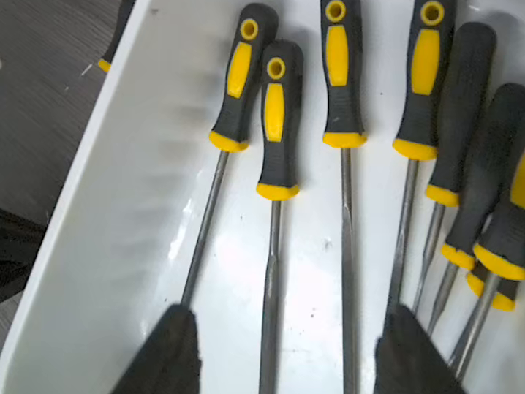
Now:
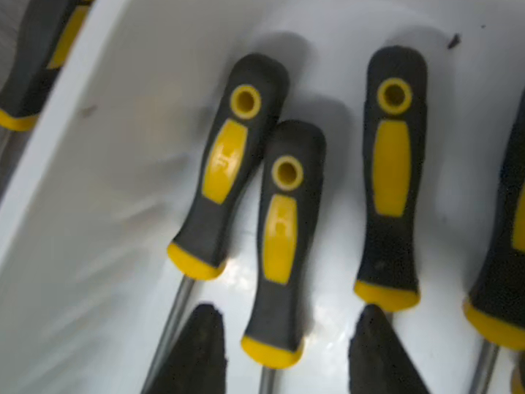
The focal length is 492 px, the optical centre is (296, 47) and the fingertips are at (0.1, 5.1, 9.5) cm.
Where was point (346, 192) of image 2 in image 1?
[318, 85]
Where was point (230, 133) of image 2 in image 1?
[241, 51]
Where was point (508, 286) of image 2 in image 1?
[415, 120]
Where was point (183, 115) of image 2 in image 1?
[211, 39]
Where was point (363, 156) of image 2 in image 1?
[321, 52]
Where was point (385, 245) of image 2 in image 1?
[339, 106]
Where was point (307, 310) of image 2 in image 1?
[301, 166]
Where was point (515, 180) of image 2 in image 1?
[409, 49]
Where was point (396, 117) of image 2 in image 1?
[337, 23]
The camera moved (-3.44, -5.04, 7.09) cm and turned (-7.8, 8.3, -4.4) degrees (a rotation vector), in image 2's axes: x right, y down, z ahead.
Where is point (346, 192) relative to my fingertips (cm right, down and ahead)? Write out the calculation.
Match in image 1: (318, 85)
Lens distortion: small
Corrected for the turn = (318, 85) rotated by (7.8, -8.3, 4.4) degrees = (246, 17)
Parallax in y = 17 - 192 = -175 px
Pixels from centre = 17 - 47 = -30 px
Depth = (focal length * move down - pixels from centre * move ahead) / parallax = (492 * (-5.04) - (-30) * 7.09) / (-175) = (-2479.68 - (-212.7)) / (-175) = -2266.98 / (-175) = 13.0 cm
Right of the camera: about 1.3 cm
Down from the camera: about 3.6 cm
From the fingertips = (right, down, depth) - fingertips = (1.3, 3.6, 13.0) - (0.1, 5.1, 9.5) = (1.2, -1.5, 3.5) cm
Between the fingers? no
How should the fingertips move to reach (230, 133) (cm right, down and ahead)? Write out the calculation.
Match in image 1: (241, 51)
Lens distortion: small
Corrected for the turn = (241, 51) rotated by (7.8, -8.3, 4.4) degrees = (169, -24)
Parallax in y = -24 - 133 = -157 px
Pixels from centre = -24 - 47 = -71 px
Depth = (focal length * move down - pixels from centre * move ahead) / parallax = (492 * (-5.04) - (-71) * 7.09) / (-157) = (-2479.68 - (-503.39)) / (-157) = -1976.29 / (-157) = 12.6 cm
Right of the camera = (x - centre x) * depth / focal length = (230 - 296) * 12.6 / 492 = -1.7 cm
Down from the camera = (y - centre y) * depth / focal length = (133 - 47) * 12.6 / 492 = 2.2 cm
From the fingertips = (right, down, depth) - fingertips = (-1.7, 2.2, 12.6) - (0.1, 5.1, 9.5) = (-1.8, -2.9, 3.1) cm
Between the fingers? no
